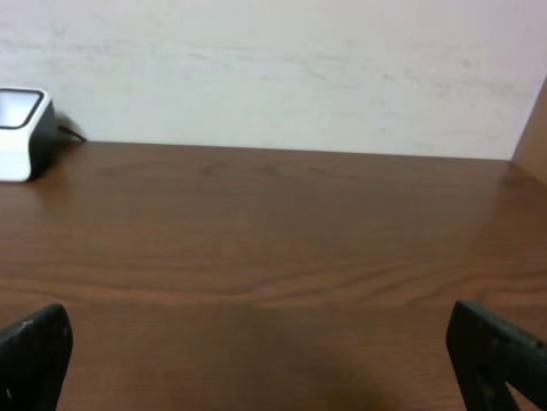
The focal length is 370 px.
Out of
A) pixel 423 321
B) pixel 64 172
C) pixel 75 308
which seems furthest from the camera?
pixel 64 172

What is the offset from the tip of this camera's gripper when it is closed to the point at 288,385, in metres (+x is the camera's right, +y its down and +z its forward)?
(0.016, 0.092, 0.165)

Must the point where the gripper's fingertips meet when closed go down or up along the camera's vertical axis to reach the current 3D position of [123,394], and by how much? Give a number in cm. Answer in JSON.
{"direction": "down", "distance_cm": 9.1}

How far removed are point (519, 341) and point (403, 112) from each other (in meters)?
0.595

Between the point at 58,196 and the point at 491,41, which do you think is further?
the point at 491,41

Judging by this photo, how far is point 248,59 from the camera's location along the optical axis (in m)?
0.546

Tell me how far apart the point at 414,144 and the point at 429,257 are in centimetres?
30.0

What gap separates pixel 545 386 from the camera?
0.223ft

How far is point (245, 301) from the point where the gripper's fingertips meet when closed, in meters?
0.235

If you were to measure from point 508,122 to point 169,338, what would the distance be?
65.6 centimetres

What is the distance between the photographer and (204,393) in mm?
247

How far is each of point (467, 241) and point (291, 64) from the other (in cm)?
34.3

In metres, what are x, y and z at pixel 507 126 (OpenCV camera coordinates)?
(0.403, -0.137, 0.653)

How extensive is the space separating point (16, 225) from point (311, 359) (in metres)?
0.333

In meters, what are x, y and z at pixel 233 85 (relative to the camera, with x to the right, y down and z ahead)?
(-0.062, -0.184, 0.561)

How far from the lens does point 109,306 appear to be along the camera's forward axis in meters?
0.302

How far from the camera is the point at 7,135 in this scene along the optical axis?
425 millimetres

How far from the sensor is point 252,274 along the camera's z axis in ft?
1.161

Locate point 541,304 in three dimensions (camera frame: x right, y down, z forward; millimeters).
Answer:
(255, 94, 363)

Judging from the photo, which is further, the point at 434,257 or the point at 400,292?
the point at 434,257

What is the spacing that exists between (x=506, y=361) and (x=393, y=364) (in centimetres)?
22.9

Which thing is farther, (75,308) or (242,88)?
(242,88)

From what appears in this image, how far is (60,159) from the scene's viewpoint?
51.7cm

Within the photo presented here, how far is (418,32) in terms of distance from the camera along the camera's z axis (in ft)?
1.823

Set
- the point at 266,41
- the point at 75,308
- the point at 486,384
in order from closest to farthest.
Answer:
the point at 486,384 → the point at 75,308 → the point at 266,41

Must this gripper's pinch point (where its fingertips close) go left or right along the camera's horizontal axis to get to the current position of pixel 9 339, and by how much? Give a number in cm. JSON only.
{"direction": "left", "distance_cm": 4.8}

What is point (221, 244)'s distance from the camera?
1.278ft
